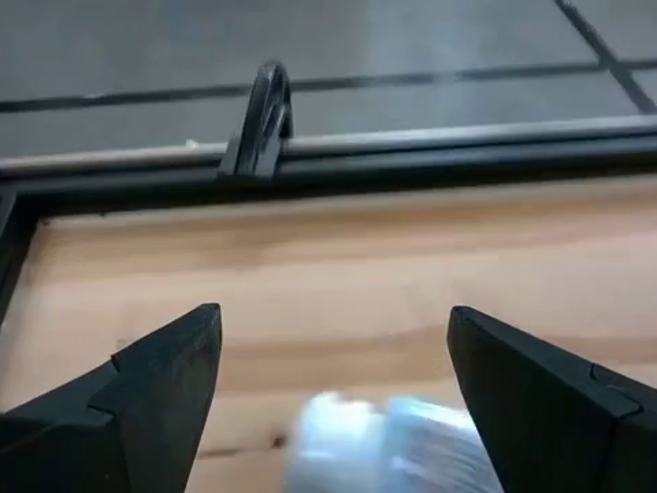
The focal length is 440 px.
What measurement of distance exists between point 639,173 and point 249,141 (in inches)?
7.75

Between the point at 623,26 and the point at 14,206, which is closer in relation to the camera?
the point at 14,206

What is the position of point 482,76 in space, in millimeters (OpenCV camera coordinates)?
(497, -554, 1468)

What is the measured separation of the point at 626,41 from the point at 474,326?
1.934m

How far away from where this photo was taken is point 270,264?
0.644 feet

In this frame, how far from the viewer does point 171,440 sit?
0.240 feet

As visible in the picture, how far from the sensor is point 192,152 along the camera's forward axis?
211 mm

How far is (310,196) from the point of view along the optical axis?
0.714 feet

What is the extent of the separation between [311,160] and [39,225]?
0.135 meters

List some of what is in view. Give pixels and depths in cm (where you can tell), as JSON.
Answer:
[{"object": "black rail", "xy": [411, 143], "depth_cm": 22.3}, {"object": "blurred white bottle", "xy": [390, 438]}]

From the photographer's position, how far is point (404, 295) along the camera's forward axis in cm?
18.9

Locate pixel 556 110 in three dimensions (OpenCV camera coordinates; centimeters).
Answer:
(67.9, -40.8, 136.1)

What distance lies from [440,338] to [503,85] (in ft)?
4.799

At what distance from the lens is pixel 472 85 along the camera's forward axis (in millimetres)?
1433

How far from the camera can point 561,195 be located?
224mm

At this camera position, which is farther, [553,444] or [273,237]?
[273,237]

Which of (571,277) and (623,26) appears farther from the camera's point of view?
(623,26)

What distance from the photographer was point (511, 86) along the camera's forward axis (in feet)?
4.694
